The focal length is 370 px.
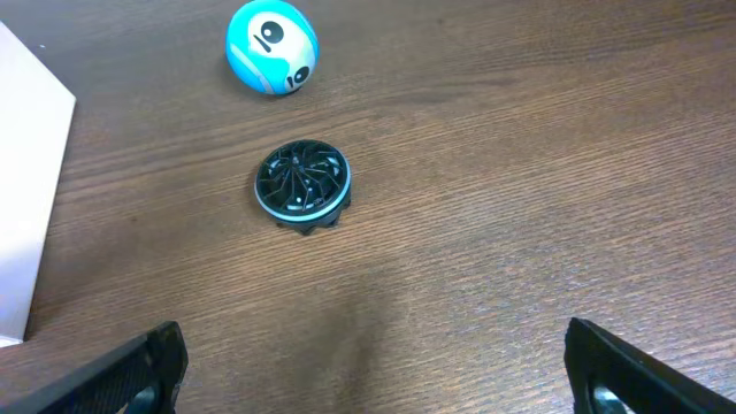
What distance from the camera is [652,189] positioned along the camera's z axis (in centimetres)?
21.1

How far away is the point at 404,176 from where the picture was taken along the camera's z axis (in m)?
0.228

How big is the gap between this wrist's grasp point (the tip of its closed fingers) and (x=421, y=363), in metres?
0.092

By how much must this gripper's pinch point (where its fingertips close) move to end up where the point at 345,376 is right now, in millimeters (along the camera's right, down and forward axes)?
(-9, 45, 79)

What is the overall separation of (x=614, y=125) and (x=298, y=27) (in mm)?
209

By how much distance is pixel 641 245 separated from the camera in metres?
0.194

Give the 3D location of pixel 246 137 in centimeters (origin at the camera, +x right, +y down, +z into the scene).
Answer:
(-8.1, -4.7, 25.5)

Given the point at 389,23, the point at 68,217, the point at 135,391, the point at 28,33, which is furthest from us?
the point at 28,33

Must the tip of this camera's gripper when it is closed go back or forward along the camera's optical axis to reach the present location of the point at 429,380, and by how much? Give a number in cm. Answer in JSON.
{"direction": "forward", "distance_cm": 7.5}

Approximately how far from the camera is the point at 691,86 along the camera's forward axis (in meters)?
0.247

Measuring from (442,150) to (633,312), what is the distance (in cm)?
13.2

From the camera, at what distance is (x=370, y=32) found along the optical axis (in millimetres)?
302

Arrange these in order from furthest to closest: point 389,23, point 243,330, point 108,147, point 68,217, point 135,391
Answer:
point 389,23 → point 108,147 → point 68,217 → point 243,330 → point 135,391

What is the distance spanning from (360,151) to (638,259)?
16.5 centimetres

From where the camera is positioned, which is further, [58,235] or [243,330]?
[58,235]

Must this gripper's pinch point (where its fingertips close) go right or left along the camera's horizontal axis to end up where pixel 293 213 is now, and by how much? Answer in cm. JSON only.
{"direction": "left", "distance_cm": 3.7}

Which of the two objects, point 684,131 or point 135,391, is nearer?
point 135,391

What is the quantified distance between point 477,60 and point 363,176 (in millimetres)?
132

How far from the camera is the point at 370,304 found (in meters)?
0.190

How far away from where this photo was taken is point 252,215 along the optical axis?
0.729 ft

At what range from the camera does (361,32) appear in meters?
0.303

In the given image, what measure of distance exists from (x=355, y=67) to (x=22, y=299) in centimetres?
25.0

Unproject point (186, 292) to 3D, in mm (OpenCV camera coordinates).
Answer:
(-96, 47, 201)

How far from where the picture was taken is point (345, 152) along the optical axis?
0.791 feet

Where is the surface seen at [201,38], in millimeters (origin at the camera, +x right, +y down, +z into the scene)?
(-139, -143, 317)

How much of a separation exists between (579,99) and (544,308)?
15.0 centimetres

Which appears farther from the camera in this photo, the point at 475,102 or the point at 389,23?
the point at 389,23
